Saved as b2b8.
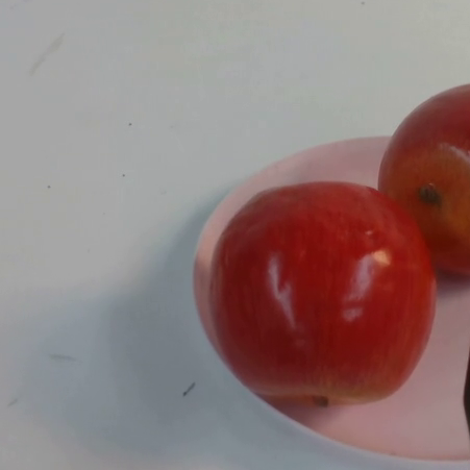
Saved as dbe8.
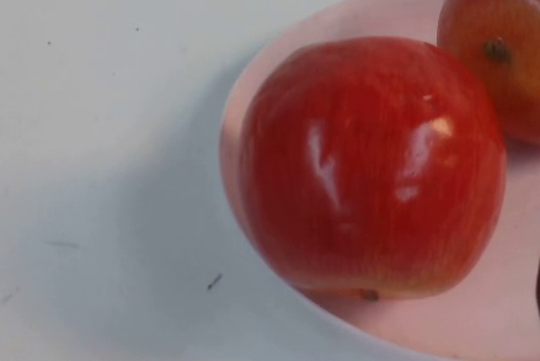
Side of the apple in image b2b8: right.
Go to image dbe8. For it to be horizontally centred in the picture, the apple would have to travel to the left.
